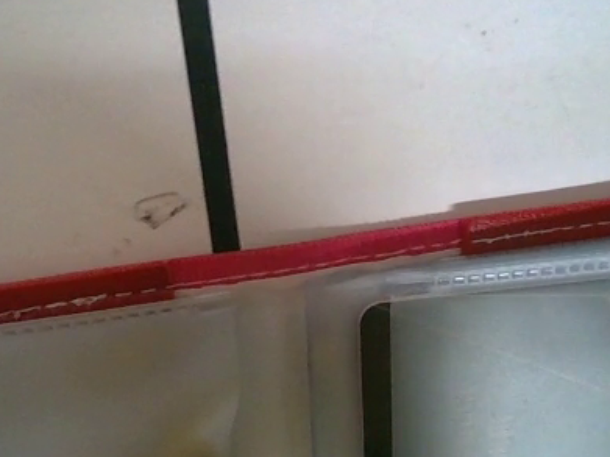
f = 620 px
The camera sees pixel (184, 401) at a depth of 8.5 centimetres.
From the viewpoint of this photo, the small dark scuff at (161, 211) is 8.2 centimetres away.
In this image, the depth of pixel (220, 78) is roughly 8.0 centimetres.
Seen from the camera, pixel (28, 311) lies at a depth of 7.8 centimetres.
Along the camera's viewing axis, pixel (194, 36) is 7.8 centimetres out.
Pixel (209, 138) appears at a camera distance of 8.1 centimetres.
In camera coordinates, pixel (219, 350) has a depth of 8.5 centimetres.
